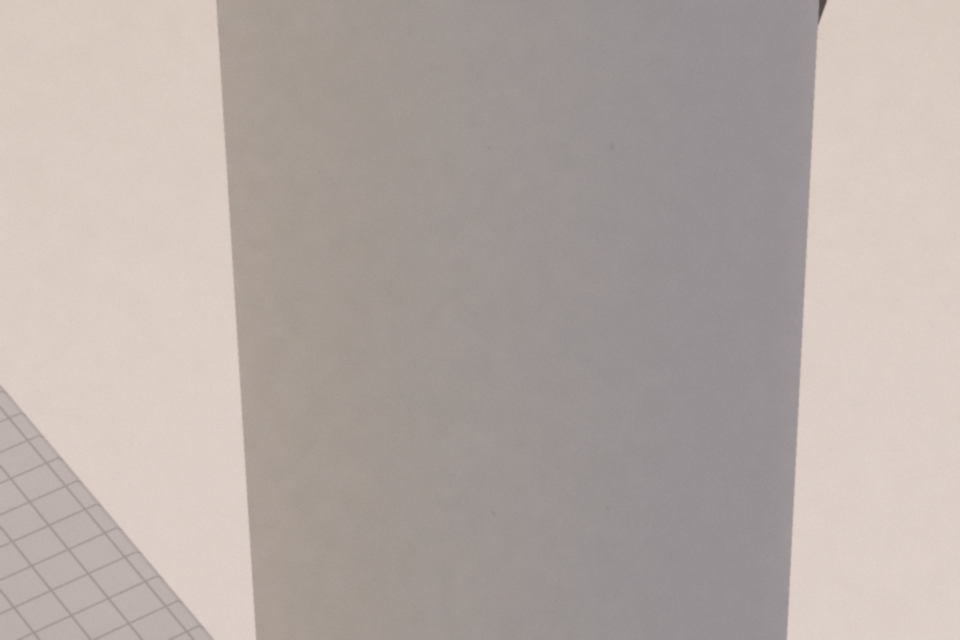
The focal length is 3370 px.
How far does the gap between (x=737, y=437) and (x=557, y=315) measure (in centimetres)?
4.0

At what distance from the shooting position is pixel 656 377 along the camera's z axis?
0.435 metres

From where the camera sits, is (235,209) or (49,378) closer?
(235,209)

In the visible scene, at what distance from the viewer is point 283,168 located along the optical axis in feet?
1.404

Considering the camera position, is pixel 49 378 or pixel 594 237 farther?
pixel 49 378

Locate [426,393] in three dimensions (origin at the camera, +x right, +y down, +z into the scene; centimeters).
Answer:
(-0.7, 0.9, 43.4)

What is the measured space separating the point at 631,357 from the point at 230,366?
2.091 m

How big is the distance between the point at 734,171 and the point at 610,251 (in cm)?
1.9

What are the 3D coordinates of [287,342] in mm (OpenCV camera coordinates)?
(-25, 3, 444)

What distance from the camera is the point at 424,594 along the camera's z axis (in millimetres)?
453

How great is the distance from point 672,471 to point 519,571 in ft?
0.080

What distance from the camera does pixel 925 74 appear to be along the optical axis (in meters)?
2.777

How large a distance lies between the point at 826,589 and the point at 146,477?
49.4 centimetres

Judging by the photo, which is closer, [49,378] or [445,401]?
[445,401]

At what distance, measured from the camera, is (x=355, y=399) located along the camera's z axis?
0.441 meters

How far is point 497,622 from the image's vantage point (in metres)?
0.453

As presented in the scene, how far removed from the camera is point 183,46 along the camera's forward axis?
2.819 metres

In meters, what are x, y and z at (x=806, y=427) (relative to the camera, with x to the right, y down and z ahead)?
(0.238, 0.078, 2.455)

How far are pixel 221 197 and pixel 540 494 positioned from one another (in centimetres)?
223.9

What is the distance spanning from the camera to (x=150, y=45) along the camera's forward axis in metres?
2.821

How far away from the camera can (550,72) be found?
1.331ft
